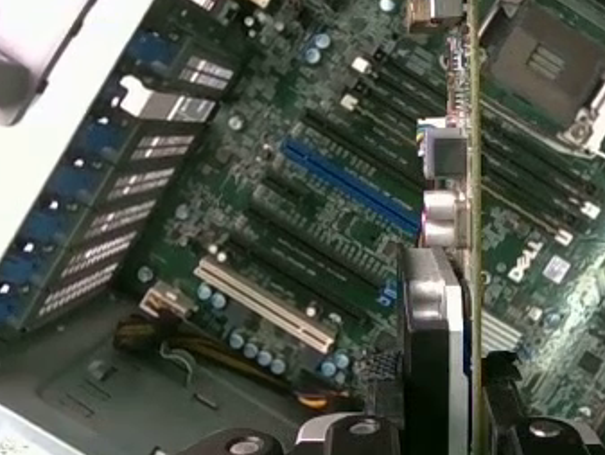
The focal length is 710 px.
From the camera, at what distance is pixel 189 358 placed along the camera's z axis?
0.382 m

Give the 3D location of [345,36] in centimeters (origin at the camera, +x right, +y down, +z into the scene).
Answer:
(2.4, -10.6, 38.8)

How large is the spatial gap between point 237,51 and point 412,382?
28.1cm

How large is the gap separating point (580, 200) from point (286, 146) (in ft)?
0.549

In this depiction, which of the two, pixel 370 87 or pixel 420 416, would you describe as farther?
pixel 370 87

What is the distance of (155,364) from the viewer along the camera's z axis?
14.69 inches

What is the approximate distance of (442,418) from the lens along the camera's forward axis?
13.6cm

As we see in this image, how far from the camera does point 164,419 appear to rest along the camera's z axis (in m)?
0.332

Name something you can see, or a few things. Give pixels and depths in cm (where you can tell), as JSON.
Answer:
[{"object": "gpu", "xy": [447, 267]}, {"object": "green motherboard", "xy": [277, 249], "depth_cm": 40.8}]

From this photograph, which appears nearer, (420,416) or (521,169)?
(420,416)

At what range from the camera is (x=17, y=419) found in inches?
11.09

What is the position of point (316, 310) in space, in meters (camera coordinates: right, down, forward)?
(0.009, 0.046, 0.406)

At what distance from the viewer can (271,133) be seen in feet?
1.314

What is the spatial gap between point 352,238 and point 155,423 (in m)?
0.143

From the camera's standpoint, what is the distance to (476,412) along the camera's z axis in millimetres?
135

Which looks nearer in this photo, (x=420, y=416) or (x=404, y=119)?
(x=420, y=416)

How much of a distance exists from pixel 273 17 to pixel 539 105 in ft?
0.510

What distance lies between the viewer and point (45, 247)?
30.8cm
